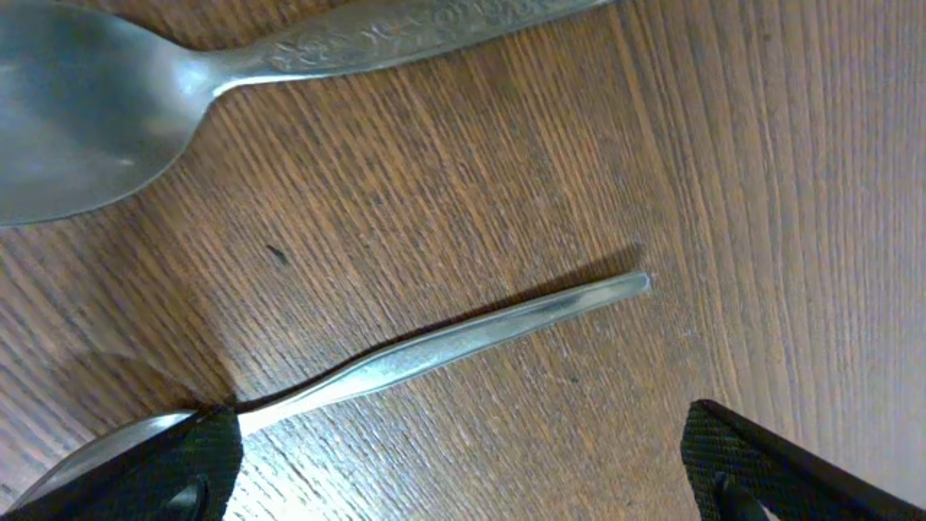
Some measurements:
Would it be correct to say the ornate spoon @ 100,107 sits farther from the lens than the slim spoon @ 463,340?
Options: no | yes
no
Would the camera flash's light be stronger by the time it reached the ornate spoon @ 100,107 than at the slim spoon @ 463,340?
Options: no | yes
yes
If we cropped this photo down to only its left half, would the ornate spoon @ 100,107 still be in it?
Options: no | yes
yes
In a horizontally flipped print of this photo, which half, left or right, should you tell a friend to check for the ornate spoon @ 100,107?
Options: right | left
right
